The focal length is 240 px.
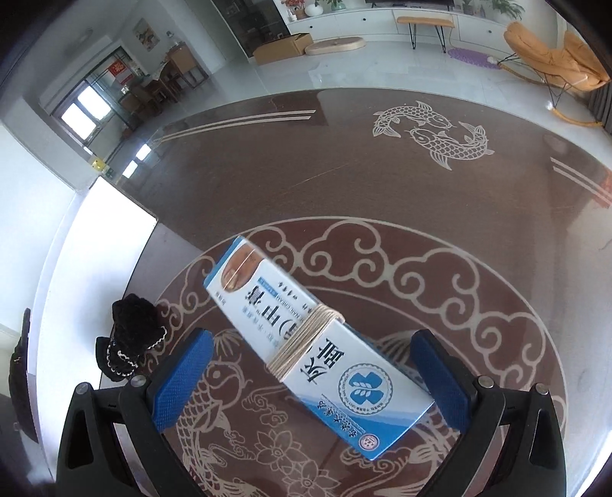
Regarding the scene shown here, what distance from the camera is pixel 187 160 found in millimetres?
289

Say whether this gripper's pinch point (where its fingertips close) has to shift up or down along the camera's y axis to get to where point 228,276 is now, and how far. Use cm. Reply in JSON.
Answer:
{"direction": "up", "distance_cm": 2.8}

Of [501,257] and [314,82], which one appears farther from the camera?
[314,82]

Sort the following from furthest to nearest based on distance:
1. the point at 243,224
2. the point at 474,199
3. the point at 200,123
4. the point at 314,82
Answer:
the point at 314,82 → the point at 200,123 → the point at 243,224 → the point at 474,199

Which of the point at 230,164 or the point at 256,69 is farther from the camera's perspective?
the point at 256,69

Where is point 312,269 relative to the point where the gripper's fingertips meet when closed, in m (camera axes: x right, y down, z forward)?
(0.001, -0.032, 0.021)

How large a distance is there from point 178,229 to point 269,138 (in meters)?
0.140

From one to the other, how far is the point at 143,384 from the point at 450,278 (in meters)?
0.155

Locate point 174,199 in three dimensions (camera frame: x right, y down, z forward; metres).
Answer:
(-0.169, -0.079, 0.253)

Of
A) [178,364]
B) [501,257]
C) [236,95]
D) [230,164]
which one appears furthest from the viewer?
[236,95]

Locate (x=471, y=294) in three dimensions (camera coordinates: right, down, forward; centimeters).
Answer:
(9.1, 1.8, 11.0)

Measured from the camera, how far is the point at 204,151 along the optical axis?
279mm

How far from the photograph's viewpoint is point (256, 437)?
0.116m

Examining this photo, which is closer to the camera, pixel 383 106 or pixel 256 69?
pixel 383 106

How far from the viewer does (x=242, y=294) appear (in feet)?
0.425

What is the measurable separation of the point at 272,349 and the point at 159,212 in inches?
9.89

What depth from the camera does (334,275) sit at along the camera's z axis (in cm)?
14.3

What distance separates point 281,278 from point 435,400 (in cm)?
9.5

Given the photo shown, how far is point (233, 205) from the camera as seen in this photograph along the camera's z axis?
0.667ft

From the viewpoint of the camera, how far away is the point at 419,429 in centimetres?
9.1

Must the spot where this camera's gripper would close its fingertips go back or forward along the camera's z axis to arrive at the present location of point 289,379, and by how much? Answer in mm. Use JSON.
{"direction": "back", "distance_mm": 27}

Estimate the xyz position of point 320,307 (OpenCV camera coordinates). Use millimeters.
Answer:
(5, 21, 110)

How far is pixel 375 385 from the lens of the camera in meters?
0.088

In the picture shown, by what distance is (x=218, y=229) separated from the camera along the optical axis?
0.644ft

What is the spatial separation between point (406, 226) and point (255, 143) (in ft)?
0.629

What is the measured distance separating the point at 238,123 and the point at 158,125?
11.763ft

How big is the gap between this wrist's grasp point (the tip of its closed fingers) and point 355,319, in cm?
2.5
